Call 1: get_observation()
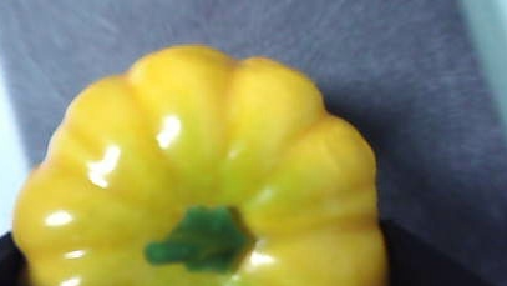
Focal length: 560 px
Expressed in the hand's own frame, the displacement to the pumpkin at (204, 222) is 0.0 cm left, 1.8 cm up and 2.0 cm back.
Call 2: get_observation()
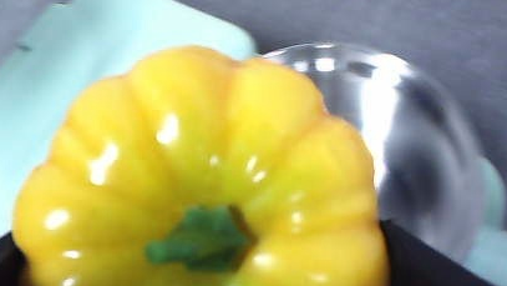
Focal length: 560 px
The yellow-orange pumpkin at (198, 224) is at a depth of 9.9 cm.
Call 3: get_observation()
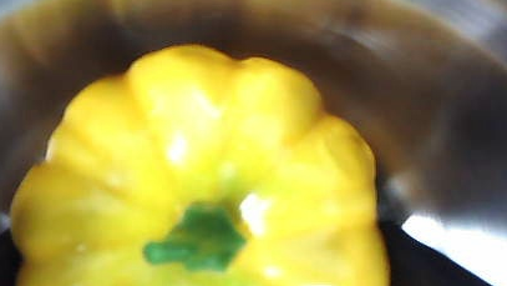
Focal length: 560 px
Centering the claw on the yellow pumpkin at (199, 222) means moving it 0.1 cm left and 1.9 cm up.
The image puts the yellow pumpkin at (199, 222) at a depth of 9.7 cm.
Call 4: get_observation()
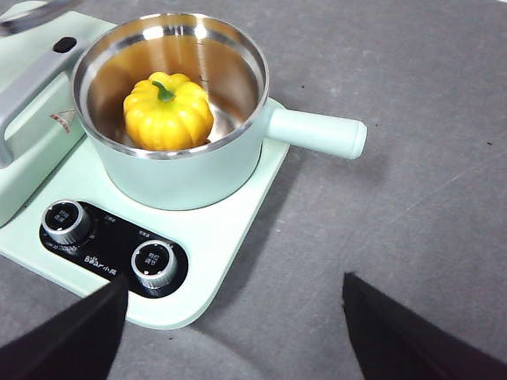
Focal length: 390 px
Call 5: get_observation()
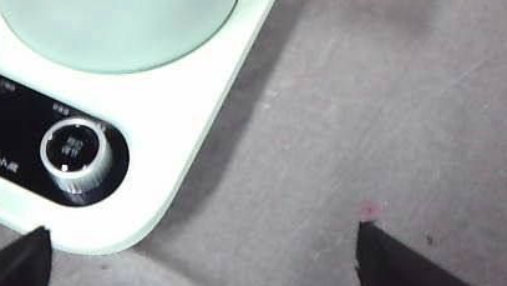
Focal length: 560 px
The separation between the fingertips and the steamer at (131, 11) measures 16.9 cm.
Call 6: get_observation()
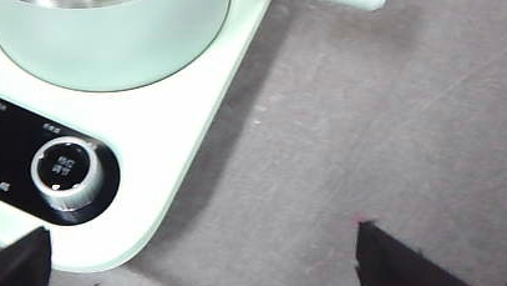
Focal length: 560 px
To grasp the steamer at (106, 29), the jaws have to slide left.
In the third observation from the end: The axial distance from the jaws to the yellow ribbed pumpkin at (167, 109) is 24.5 cm.
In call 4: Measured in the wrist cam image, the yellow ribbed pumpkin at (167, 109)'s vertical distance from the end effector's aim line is 1.5 cm up.
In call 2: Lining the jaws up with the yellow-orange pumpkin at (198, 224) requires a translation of 0.2 cm left and 1.7 cm up.
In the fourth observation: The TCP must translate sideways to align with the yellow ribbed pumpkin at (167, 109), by 5.8 cm left.
